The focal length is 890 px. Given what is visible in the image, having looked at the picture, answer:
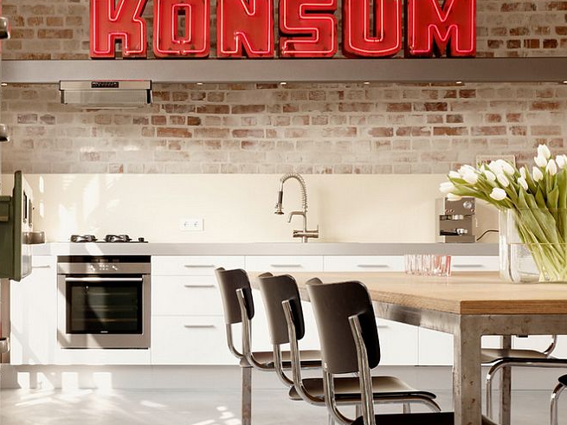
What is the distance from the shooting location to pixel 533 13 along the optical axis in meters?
6.67

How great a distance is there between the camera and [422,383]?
227 inches

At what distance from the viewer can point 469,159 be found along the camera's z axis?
6585mm

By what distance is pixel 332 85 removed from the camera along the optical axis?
21.5 ft

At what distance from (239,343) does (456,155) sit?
7.06 ft

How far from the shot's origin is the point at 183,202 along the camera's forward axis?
6444mm

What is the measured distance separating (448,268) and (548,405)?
8.08 ft

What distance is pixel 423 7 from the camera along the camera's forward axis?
6.33 meters

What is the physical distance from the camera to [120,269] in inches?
223

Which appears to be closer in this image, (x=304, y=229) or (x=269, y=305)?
(x=269, y=305)

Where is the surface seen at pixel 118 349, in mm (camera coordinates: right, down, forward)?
(-1060, 877, 5662)

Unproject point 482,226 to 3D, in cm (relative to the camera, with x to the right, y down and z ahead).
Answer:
(147, 10, 652)

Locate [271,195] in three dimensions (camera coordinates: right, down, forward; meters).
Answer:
(-0.09, -0.13, 6.45)

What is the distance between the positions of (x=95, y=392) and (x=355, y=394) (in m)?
3.28

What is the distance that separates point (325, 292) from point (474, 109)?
479cm

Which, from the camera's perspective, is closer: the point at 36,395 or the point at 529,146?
the point at 36,395

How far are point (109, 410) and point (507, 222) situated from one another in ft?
9.81

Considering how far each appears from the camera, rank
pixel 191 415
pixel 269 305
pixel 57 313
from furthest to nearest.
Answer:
pixel 57 313
pixel 191 415
pixel 269 305

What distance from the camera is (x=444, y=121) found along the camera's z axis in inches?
259

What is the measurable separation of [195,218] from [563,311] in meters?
4.87

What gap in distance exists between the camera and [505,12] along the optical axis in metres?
6.67

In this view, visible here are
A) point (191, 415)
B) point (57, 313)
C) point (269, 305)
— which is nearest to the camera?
point (269, 305)
